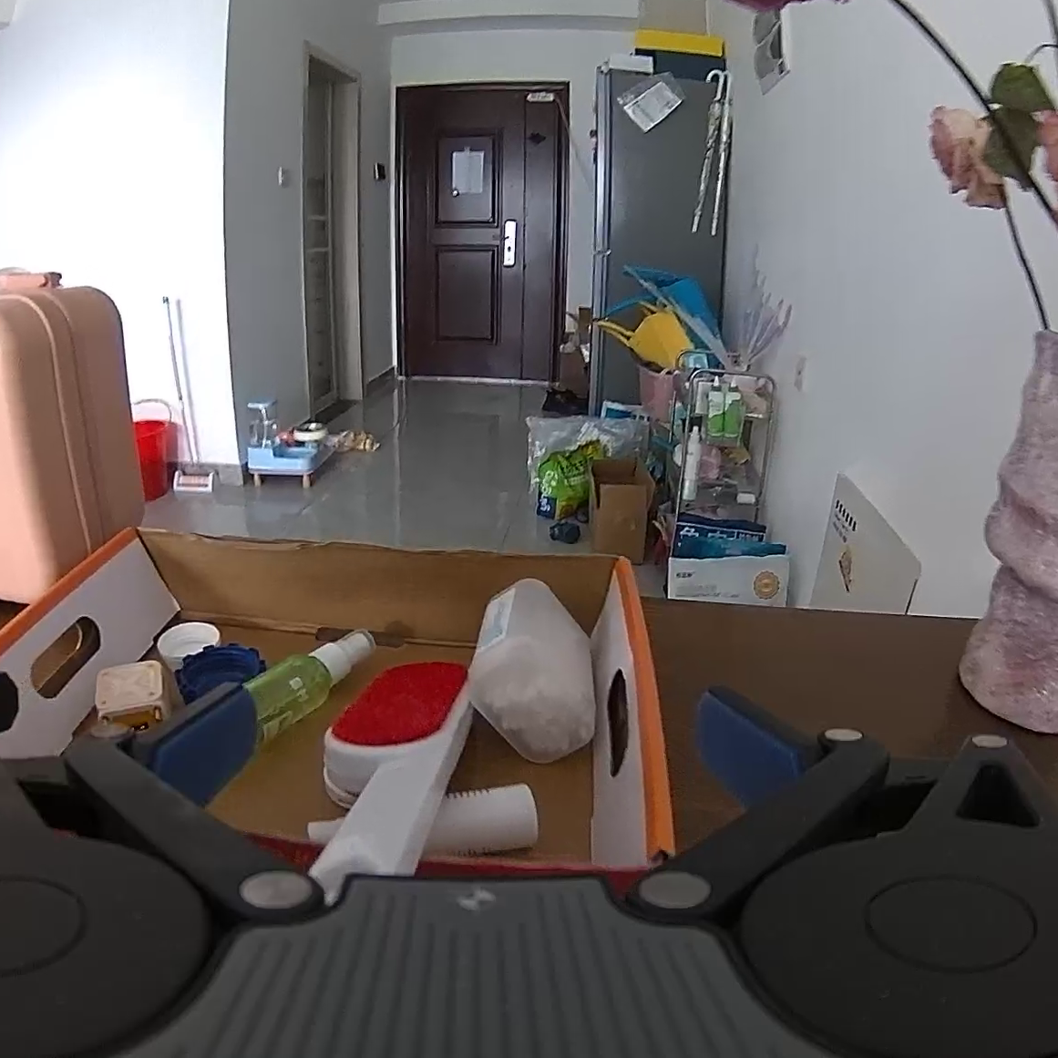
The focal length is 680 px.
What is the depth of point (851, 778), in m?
0.073
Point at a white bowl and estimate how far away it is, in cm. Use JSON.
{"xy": [180, 640], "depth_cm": 39.9}
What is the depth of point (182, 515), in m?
2.623
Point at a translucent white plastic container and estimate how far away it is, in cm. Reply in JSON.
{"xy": [529, 681], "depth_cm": 31.9}
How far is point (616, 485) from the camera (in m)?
2.337
